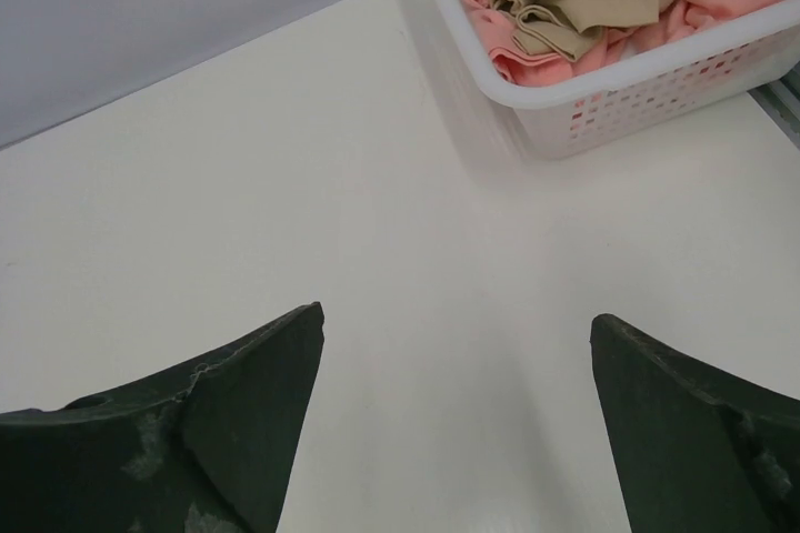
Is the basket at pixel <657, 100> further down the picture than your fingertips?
No
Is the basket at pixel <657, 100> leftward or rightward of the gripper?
Right
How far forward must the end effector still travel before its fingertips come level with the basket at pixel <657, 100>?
Roughly 20.9 cm
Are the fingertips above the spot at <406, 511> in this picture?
Yes
